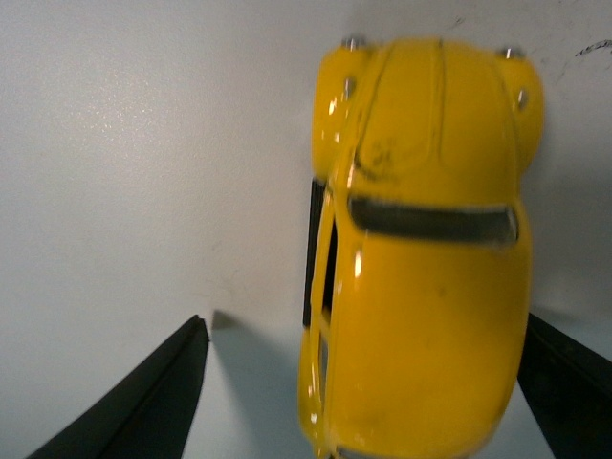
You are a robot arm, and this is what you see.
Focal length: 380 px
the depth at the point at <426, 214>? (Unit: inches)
2.6 in.
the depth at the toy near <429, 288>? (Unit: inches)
2.6 in.
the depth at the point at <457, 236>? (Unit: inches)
2.6 in.
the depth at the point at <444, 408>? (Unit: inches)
2.7 in.
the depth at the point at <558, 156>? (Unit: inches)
3.7 in.
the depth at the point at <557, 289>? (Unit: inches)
4.0 in.
